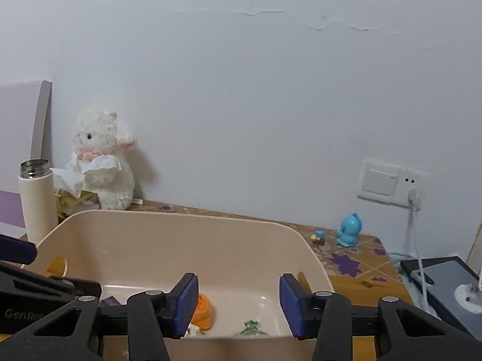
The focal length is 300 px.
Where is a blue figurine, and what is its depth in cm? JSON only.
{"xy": [350, 228], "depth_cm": 59.0}
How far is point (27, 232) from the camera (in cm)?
43.0
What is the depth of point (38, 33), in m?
0.556
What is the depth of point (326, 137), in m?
0.611
